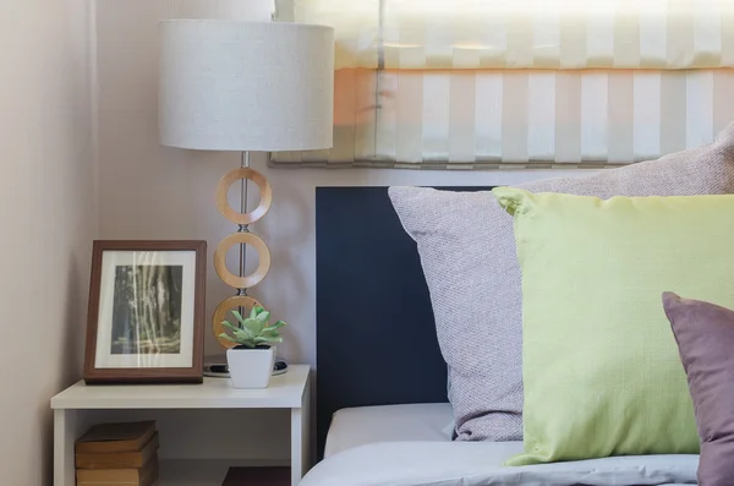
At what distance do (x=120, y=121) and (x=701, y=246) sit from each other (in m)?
1.37

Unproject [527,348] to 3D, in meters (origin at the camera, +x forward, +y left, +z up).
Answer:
(1.79, -0.26, -0.17)

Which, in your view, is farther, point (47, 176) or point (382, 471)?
point (47, 176)

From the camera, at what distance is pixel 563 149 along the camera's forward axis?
2.50m

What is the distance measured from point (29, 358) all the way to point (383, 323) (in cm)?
76

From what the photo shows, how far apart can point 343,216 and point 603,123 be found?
25.0 inches

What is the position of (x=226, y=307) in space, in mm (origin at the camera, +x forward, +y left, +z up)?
(2389, 307, -142)

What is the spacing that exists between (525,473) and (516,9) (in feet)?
4.01

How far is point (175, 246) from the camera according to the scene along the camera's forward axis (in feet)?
7.65

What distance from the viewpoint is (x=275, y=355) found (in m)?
2.41

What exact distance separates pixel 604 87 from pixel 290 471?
112cm

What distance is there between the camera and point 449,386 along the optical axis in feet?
7.04

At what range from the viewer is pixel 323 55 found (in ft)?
7.33

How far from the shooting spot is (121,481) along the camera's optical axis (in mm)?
2227

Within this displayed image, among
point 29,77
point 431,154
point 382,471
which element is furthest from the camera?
point 431,154

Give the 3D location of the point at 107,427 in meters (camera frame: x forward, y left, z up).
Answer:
(2.36, 0.56, -0.40)

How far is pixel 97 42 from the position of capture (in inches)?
98.8

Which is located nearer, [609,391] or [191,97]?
[609,391]

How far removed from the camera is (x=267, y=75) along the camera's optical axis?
217cm

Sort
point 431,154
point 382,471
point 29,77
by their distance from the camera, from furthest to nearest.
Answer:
point 431,154 > point 29,77 > point 382,471

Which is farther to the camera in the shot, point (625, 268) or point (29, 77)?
point (29, 77)

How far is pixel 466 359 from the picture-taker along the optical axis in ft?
6.55

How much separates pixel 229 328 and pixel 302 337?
192 millimetres
